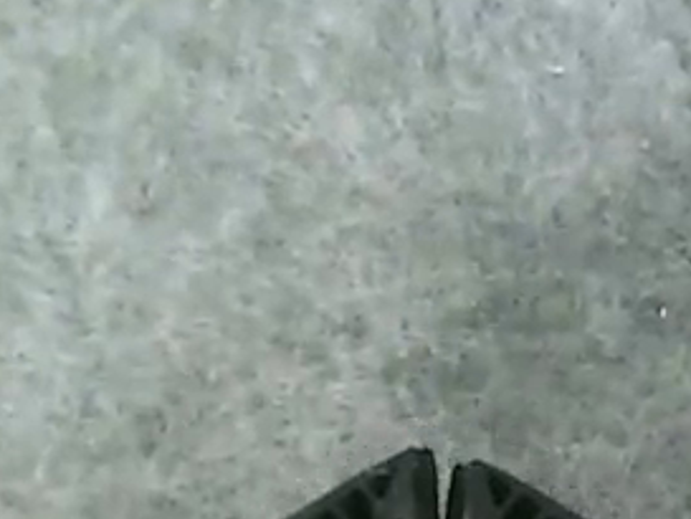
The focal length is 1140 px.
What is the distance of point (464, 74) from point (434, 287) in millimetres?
26

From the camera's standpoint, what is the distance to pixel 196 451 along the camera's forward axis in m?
0.142

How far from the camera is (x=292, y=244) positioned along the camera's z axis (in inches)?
5.55

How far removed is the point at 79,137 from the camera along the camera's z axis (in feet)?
0.464

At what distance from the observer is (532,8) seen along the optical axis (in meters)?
0.138

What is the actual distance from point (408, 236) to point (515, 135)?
1.8cm

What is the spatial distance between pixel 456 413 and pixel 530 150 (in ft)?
0.111

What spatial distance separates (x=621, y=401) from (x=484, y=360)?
0.018 metres

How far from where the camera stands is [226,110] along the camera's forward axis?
141mm

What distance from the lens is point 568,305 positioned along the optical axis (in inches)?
5.49

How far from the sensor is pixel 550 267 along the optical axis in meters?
0.139

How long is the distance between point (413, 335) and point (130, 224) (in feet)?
0.118

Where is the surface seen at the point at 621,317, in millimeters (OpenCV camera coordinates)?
(34, 7, 139)

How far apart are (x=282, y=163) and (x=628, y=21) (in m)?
0.046

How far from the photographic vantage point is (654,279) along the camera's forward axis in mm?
139

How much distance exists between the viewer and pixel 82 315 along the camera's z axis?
0.467 ft

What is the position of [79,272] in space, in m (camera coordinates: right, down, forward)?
(-0.031, 0.002, 0.142)

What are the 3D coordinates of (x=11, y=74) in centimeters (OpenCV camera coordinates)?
(-3.8, -2.1, 14.1)
